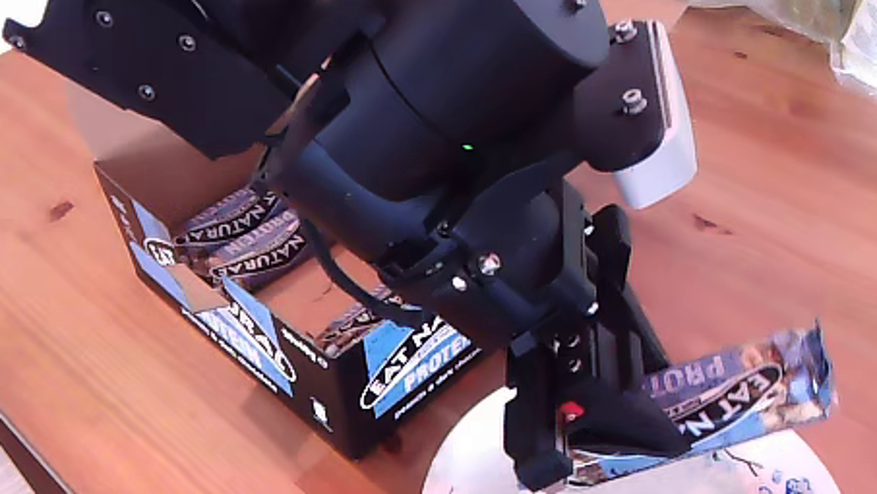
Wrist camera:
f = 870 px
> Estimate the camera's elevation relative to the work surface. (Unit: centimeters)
39.2
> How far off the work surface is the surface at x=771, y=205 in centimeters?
0.0
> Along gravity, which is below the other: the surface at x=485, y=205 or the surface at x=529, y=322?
surface at x=529, y=322
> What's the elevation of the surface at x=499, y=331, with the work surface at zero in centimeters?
16.0
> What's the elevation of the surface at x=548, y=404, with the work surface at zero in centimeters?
15.3
